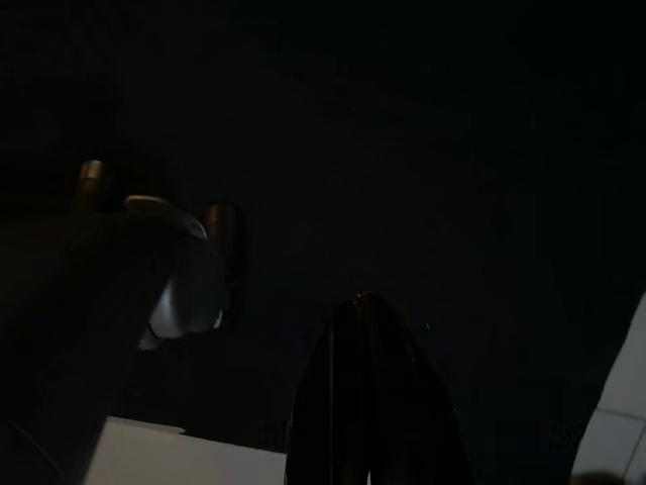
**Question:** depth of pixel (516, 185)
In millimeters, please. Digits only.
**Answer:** 613

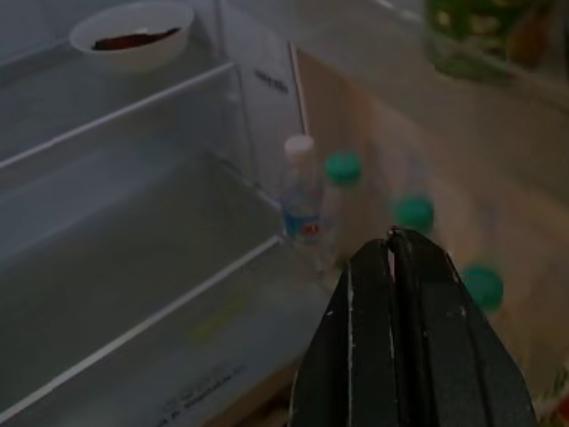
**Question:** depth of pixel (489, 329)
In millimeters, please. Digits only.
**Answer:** 79

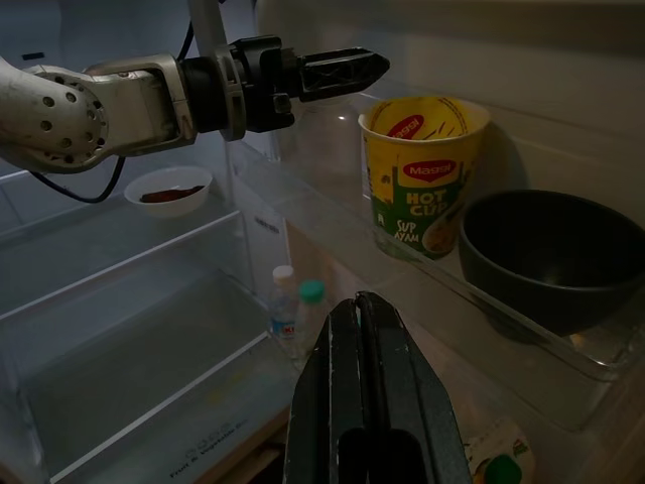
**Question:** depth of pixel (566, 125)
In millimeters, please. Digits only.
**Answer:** 239

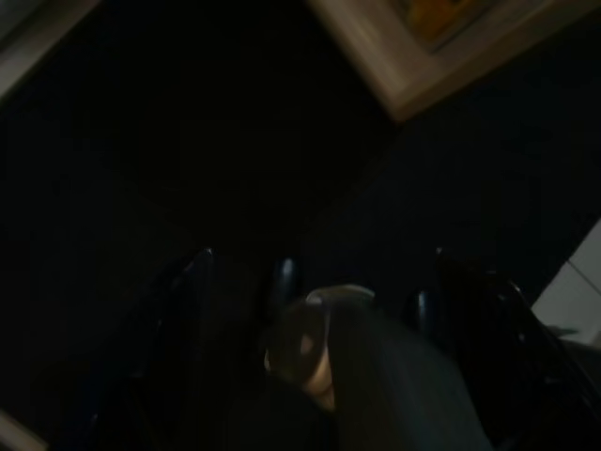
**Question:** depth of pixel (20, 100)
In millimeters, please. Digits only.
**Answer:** 562

